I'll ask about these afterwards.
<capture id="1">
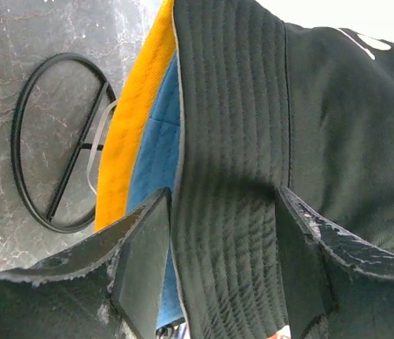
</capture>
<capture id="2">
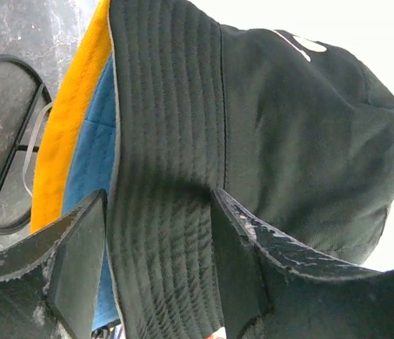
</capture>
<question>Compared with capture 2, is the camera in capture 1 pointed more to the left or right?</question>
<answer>Left</answer>
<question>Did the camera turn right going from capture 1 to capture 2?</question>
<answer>Yes</answer>
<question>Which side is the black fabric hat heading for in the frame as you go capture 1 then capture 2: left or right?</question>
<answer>Left</answer>
